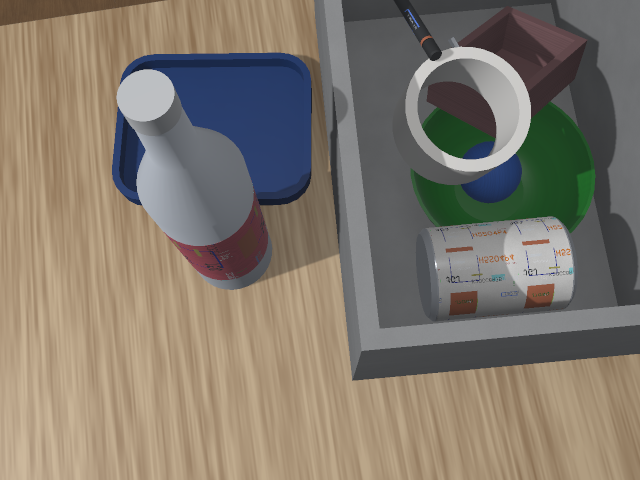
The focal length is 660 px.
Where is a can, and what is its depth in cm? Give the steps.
Location: (495, 268)
Edges: (417, 276), (576, 261)
Span in the image = √((576 - 417)² + (276 - 261)²) = 160 px
Physical span ≈ 12.0 cm
Distance = focal length × physical span / span in the image = 660 × 12.0 / 160 = 49.5 cm
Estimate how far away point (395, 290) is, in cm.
61.3
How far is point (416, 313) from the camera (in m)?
0.606
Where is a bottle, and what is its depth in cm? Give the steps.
Location: (195, 185)
Edges: (149, 214), (233, 144)
Span in the image = √((233 - 149)² + (214 - 144)²) = 109 px
Physical span ≈ 7.3 cm
Distance = focal length × physical span / span in the image = 660 × 7.3 / 109 = 44.2 cm
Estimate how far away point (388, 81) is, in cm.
67.4
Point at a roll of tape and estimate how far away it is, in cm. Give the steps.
Location: (493, 90)
Edges: (401, 153), (518, 75)
Span in the image = √((518 - 401)² + (153 - 75)²) = 141 px
Physical span ≈ 10.2 cm
Distance = focal length × physical span / span in the image = 660 × 10.2 / 141 = 47.7 cm
